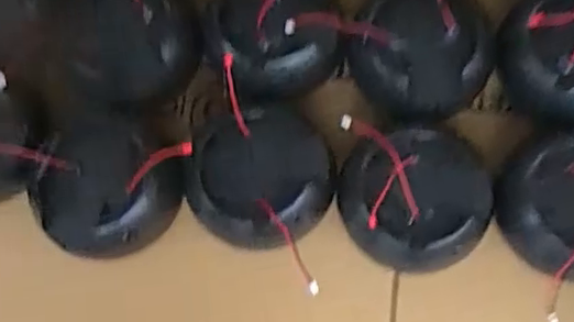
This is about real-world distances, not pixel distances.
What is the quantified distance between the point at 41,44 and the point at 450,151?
0.386 m

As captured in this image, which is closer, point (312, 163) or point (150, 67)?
point (312, 163)

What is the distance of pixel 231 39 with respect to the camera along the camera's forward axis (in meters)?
0.618

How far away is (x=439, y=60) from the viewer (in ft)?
1.966

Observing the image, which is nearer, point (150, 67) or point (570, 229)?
point (570, 229)

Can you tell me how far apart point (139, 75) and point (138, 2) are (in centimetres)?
7.0

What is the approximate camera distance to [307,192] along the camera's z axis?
22.93 inches

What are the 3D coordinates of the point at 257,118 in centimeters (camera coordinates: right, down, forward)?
(-2.6, -3.8, 61.2)

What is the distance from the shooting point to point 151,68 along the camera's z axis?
0.645 m

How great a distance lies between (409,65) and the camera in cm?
59.1

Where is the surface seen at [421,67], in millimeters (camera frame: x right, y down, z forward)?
(120, -83, 603)

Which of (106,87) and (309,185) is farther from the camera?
(106,87)

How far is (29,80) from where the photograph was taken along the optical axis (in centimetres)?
63.9

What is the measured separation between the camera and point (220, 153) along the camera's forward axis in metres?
0.594

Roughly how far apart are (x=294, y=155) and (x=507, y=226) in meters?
0.195

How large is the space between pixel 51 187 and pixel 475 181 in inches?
14.32

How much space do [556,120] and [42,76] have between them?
464 millimetres

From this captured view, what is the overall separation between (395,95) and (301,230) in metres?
0.147

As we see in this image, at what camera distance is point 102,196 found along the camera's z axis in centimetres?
60.3

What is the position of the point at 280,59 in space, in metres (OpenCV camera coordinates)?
(-0.005, -0.089, 0.602)

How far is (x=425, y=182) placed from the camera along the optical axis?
0.582 meters
